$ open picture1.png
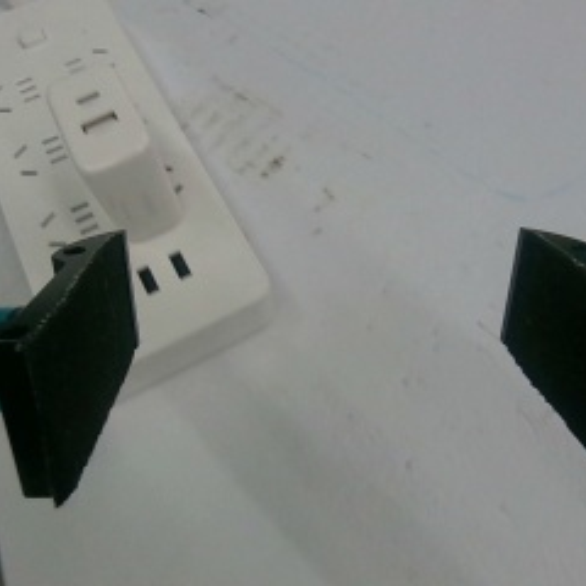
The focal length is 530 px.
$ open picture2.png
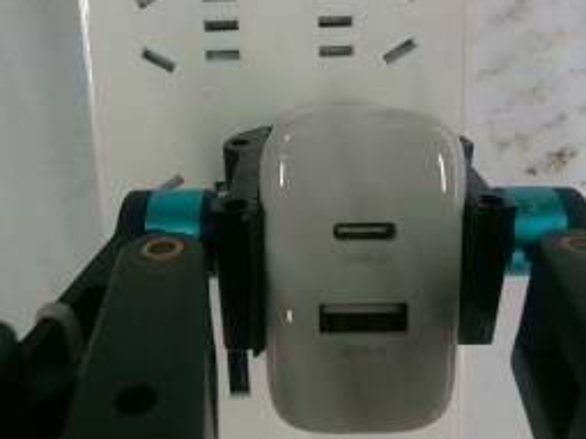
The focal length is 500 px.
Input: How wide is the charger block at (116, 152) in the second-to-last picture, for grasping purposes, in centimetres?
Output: 2.5
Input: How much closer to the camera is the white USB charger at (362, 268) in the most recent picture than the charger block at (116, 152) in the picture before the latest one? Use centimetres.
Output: 9.5
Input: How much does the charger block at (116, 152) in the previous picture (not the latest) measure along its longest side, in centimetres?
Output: 6.5
